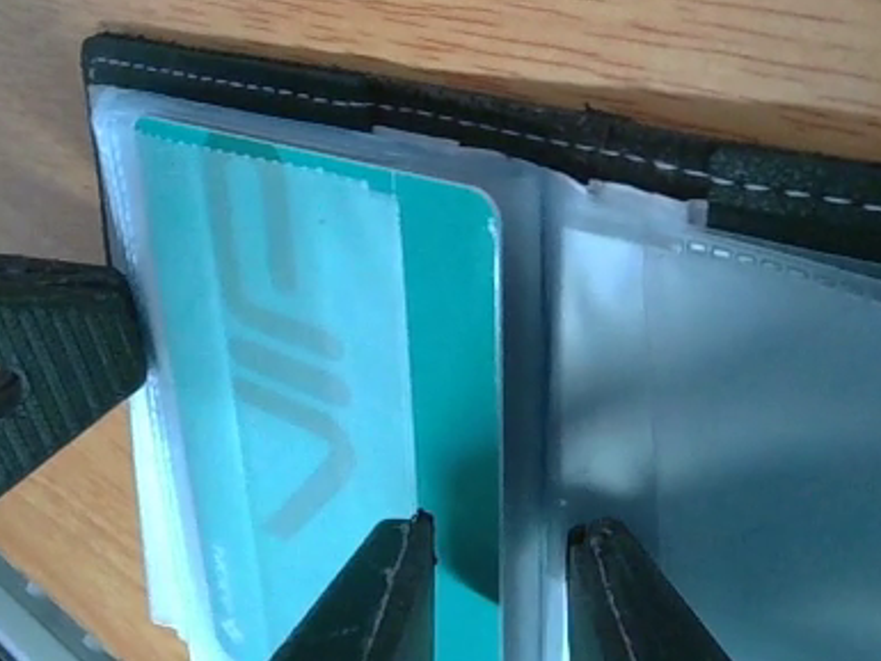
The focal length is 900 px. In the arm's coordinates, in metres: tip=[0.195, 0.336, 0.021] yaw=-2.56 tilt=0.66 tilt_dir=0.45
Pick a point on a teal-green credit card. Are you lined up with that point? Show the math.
Teal-green credit card: pixel (326, 298)
Where the gripper would land if it went straight down: (500, 566)
Error right in the image ≈ -0.023 m
Error up in the image ≈ 0.025 m
Image right, in the arm's axes = (cos(yaw), sin(yaw)) = (cos(-2.56), sin(-2.56)) = (-0.836, -0.549)
Image up, in the arm's axes = (-sin(yaw), cos(yaw)) = (0.549, -0.836)
Move = error right × image right + error up × image up = -0.023 × (-0.836, -0.549) + 0.025 × (0.549, -0.836) = (0.033, -0.008) m
New position = tip + move = (0.195, 0.336) + (0.033, -0.008) = (0.228, 0.328) m
Distance to move = √(0.033² + (-0.008)²) = 0.034 m
Lined up (within 0.02 m)? 0.034 ≥ 0.02, so no
